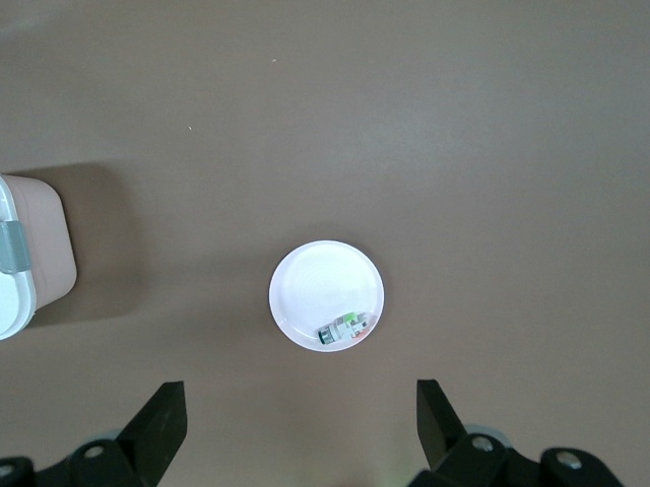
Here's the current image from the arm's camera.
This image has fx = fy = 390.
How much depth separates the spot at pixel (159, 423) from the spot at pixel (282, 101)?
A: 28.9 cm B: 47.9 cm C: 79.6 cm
B: 47.9 cm
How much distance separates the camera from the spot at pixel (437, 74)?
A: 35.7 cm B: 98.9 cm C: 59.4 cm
C: 59.4 cm
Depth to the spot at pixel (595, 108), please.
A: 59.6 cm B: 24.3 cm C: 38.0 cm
A: 59.6 cm
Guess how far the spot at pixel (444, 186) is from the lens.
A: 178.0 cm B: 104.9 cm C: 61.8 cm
C: 61.8 cm
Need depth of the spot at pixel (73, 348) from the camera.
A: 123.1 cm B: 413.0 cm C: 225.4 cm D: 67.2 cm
D: 67.2 cm
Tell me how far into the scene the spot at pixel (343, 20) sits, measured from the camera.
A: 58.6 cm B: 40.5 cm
A: 58.6 cm
